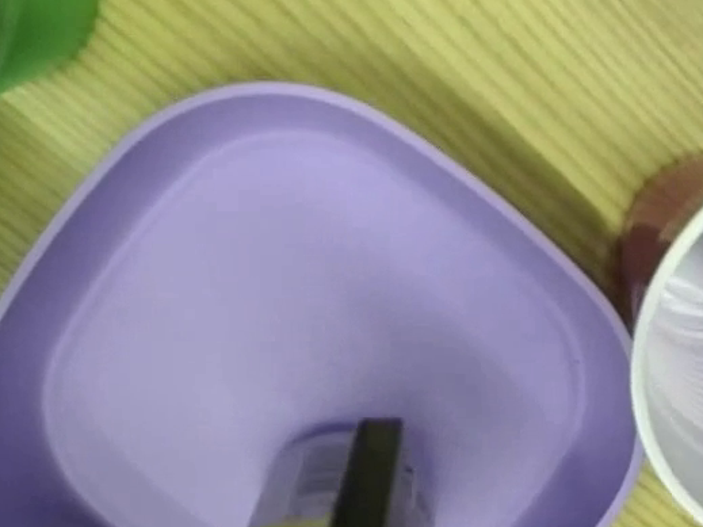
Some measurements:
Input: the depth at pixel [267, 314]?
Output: Approx. 31.8 cm.
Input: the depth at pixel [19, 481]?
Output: Approx. 32.4 cm.
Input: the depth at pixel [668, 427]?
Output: Approx. 21.1 cm.
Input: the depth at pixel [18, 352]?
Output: Approx. 31.6 cm.
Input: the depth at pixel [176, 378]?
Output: Approx. 32.6 cm.
